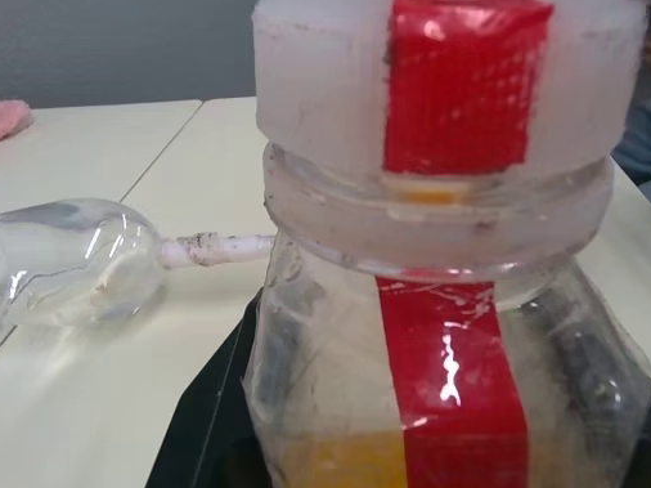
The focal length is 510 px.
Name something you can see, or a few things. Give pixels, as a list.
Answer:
- wine glass (62, 260)

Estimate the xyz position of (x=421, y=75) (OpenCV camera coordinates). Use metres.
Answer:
(0.011, -0.020, 0.060)

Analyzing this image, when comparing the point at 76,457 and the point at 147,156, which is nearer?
the point at 76,457

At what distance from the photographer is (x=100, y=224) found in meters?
0.288

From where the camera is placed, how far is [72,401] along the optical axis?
0.810 feet

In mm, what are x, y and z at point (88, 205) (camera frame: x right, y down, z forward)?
(-134, -22, 297)

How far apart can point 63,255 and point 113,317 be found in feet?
0.140

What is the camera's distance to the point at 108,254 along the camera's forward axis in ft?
0.938

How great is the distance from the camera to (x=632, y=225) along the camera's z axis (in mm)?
308

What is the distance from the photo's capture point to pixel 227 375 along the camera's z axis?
70 millimetres

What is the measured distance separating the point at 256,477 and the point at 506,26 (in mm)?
62

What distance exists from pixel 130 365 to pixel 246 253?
8.0cm

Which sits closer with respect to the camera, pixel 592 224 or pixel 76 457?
pixel 592 224

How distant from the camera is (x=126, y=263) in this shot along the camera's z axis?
0.285 meters

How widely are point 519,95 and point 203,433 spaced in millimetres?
56

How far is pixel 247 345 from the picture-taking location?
7.3cm

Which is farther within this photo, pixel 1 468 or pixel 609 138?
pixel 1 468

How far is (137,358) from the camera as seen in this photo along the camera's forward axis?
0.867 ft
